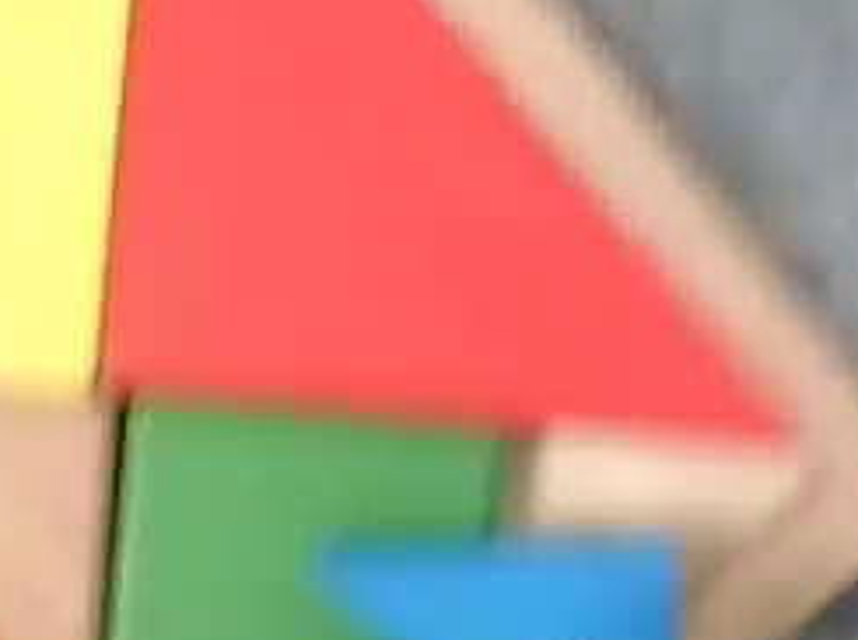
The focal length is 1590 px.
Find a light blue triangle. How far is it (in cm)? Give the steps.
Position in the image: (509, 613)
Opposite edges: (351, 627), (674, 627)
Span in pixels = 674 - 351 = 323 px
True span ≈ 3.1 cm
Depth = focal length * true span / span in pixels = 1590 * 3.1 / 323 = 15.3 cm
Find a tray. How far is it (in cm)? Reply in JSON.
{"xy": [656, 201], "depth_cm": 16.5}
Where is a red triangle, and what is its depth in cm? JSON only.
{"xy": [320, 194], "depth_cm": 15.8}
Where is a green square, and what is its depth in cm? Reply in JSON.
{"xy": [236, 578], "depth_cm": 15.3}
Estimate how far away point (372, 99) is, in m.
0.16
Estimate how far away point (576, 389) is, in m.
0.16
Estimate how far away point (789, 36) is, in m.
0.17
